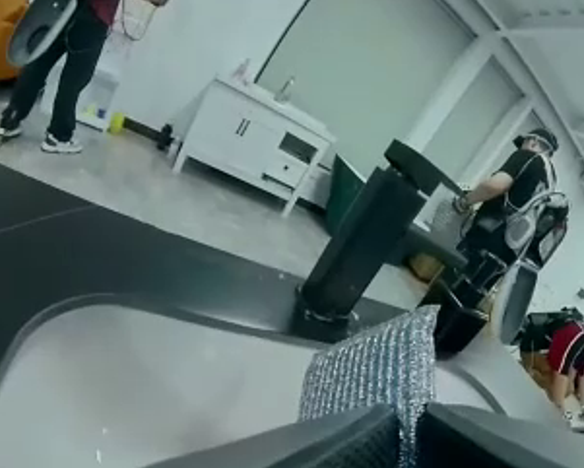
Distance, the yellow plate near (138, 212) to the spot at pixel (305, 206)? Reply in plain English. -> I can't find the yellow plate in this picture.
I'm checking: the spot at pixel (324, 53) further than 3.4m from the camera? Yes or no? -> No.
